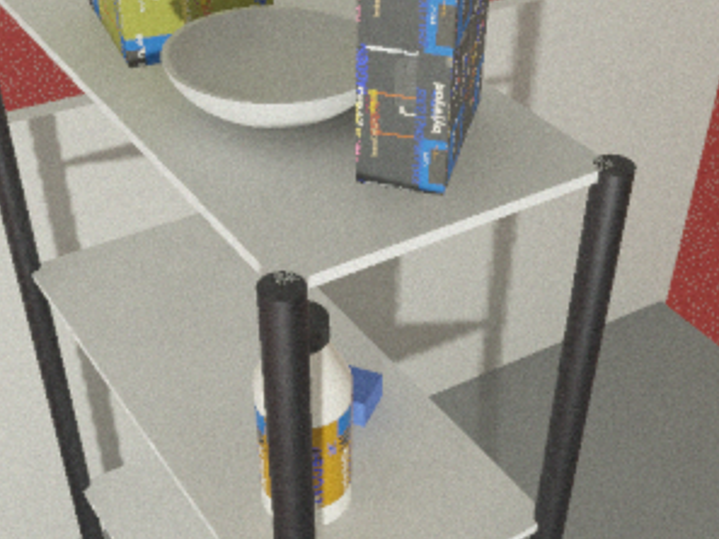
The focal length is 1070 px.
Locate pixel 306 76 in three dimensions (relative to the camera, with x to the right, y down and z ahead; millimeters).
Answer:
(-25, -93, 528)

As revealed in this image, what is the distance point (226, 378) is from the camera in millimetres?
708

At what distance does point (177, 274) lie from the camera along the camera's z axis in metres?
0.800

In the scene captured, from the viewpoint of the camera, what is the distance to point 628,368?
56.53 inches

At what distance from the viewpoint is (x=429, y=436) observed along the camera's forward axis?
26.17 inches

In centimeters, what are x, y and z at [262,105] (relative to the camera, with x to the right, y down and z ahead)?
(-4.0, -6.8, 45.9)

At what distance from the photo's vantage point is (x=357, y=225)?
0.432 meters

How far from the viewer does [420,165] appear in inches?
17.48

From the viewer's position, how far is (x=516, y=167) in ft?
1.540

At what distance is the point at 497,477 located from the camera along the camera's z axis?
637 millimetres
